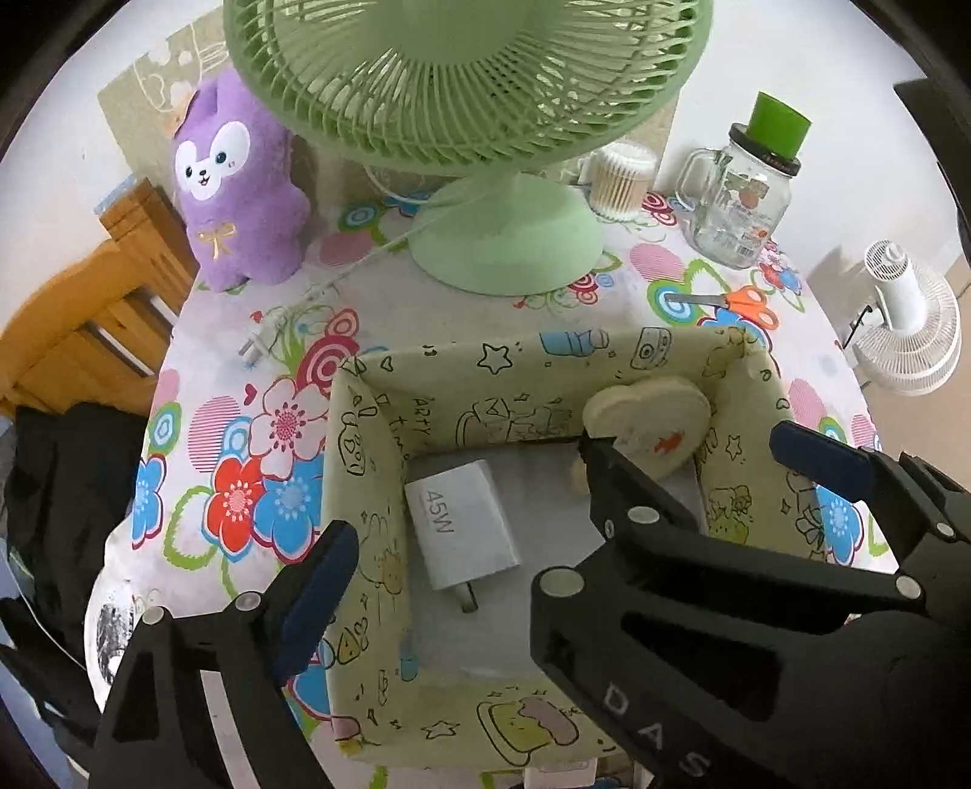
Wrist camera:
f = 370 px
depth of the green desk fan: 116 mm
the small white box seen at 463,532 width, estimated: 44 mm
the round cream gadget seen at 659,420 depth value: 166 mm
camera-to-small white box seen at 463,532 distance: 173 mm
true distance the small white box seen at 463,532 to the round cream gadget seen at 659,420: 108 mm
